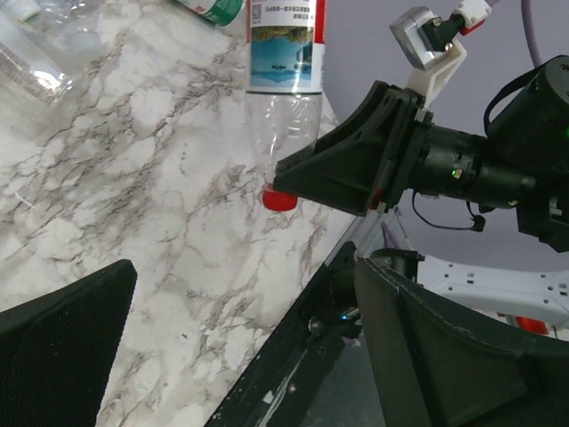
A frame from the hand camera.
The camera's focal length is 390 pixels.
The z-distance from the camera to the point at (386, 164) is 30.8cm.
The estimated distance from the point at (386, 164) to the point at (137, 176) is 26.9cm.
Measured from the camera, the point at (352, 180) is 31.8cm away.
